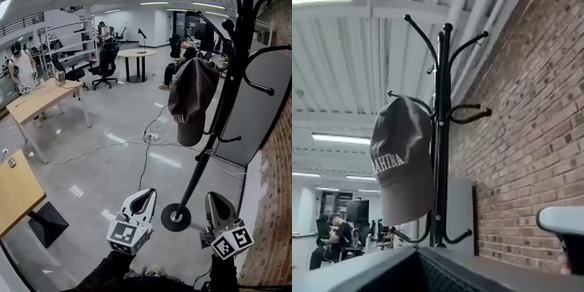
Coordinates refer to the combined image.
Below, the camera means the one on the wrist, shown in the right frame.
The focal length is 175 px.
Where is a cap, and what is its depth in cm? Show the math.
Pixel: (401, 158)
Opposite edges: (371, 161), (432, 161)
Size in pixels = 432 - 371 = 61 px
Physical size ≈ 11.7 cm
Depth = focal length * physical size / size in pixels = 175 * 11.7 / 61 = 33.6 cm
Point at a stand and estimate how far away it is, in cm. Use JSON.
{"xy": [443, 138], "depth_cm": 45.7}
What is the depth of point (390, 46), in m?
1.75
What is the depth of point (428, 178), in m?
0.33
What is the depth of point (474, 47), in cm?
136.9
